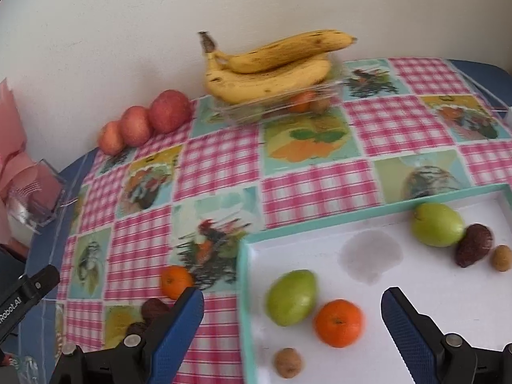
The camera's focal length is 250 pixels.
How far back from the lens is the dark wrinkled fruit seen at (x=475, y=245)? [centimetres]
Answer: approximately 17.1 centimetres
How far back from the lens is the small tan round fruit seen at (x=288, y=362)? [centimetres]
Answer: approximately 17.1 centimetres
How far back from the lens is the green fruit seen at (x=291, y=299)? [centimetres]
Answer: approximately 18.2 centimetres
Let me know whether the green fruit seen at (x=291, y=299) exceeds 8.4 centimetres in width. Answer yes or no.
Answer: no
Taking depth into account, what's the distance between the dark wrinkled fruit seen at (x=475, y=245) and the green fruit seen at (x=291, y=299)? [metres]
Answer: approximately 0.167 metres
